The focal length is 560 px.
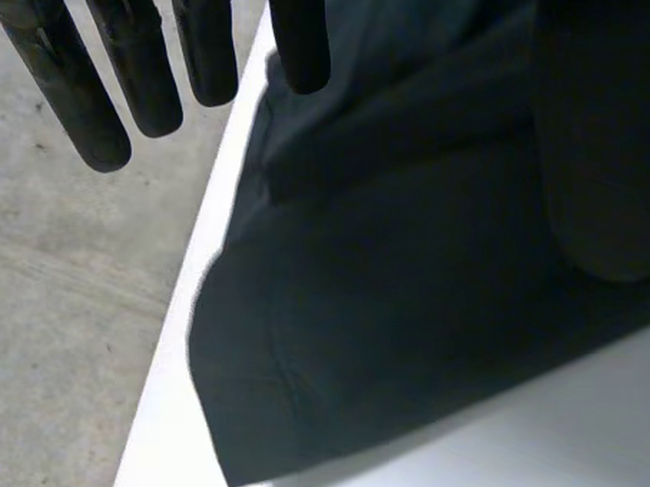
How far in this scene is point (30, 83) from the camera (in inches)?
19.41

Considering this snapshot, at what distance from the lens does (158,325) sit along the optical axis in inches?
19.43

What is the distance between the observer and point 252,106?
53.0cm

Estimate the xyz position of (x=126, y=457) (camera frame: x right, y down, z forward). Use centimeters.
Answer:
(-15.6, 16.8, 43.2)

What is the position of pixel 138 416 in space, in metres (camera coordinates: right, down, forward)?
(-0.152, 0.140, 0.449)

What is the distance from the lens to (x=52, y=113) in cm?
49.6

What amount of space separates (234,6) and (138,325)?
394mm

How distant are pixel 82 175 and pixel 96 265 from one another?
0.085 metres

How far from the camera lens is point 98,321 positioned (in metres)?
0.467

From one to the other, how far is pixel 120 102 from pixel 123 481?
343 mm

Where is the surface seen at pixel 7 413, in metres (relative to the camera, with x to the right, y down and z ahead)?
(-0.239, 0.128, 0.411)

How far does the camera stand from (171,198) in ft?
1.762

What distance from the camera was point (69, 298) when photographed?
0.459 metres

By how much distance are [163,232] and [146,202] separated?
1.28 inches

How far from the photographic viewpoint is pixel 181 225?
21.04 inches

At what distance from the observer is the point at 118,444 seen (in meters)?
0.447
